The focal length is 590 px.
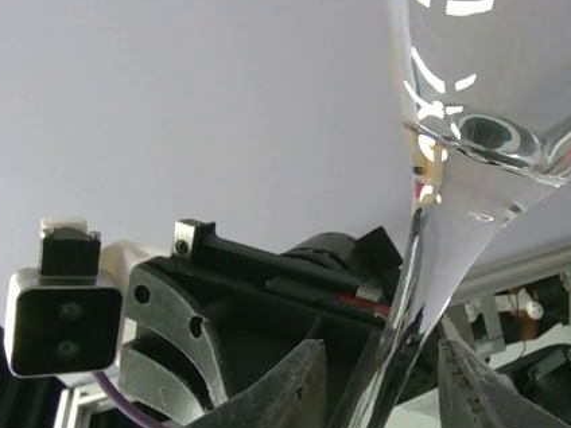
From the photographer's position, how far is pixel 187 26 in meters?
0.555

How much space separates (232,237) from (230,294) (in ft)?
1.586

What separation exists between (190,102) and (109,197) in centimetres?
14.7

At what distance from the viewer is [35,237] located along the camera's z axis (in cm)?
69.7

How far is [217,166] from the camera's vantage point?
0.651 meters

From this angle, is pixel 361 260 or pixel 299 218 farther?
pixel 299 218

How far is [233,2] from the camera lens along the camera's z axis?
0.543 m

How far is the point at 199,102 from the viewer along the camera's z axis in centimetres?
60.4

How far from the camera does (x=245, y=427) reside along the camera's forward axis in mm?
87

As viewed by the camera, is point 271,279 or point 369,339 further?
point 271,279

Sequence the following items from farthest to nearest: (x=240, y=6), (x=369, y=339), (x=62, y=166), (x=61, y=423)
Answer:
1. (x=61, y=423)
2. (x=62, y=166)
3. (x=240, y=6)
4. (x=369, y=339)

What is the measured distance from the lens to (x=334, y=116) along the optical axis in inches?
24.42

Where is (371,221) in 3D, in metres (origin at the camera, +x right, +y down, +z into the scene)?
(0.106, 0.009, 0.714)

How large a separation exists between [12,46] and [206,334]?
0.447 meters

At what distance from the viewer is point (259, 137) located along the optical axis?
63.2cm

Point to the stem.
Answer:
(399, 337)

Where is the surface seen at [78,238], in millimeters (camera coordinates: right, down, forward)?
(-87, 11, 270)

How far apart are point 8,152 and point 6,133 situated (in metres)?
0.022
